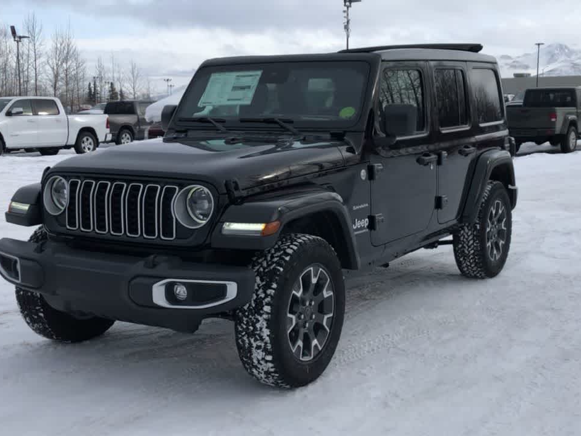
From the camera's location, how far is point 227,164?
4184mm

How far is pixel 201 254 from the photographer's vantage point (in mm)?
4123

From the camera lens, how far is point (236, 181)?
4062 millimetres

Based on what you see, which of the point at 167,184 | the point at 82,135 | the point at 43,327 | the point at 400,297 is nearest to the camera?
the point at 167,184

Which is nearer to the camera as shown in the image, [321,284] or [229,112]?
[321,284]

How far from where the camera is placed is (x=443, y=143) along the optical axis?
618 centimetres

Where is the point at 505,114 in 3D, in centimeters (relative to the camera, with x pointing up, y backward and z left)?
(101, -768, -209)

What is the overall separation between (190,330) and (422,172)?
7.92ft

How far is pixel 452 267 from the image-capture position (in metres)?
7.75

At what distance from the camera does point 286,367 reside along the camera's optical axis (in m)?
4.20

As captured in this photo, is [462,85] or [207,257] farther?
[462,85]

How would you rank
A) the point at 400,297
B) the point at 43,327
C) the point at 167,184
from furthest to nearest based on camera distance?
the point at 400,297
the point at 43,327
the point at 167,184

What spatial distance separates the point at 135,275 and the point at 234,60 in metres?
2.43

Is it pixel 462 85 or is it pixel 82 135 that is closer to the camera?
pixel 462 85

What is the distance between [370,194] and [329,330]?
1.06 m

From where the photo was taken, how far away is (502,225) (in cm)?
725

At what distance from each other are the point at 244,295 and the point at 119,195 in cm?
94

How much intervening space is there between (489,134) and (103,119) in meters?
17.8

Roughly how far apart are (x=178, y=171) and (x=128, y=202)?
35 centimetres

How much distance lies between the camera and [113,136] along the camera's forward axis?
84.9ft

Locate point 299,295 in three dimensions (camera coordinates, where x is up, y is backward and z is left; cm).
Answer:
(-43, -430, -5)

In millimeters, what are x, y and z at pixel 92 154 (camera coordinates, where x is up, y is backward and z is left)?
(381, -4626, 1189)

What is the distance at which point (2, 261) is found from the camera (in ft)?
14.9
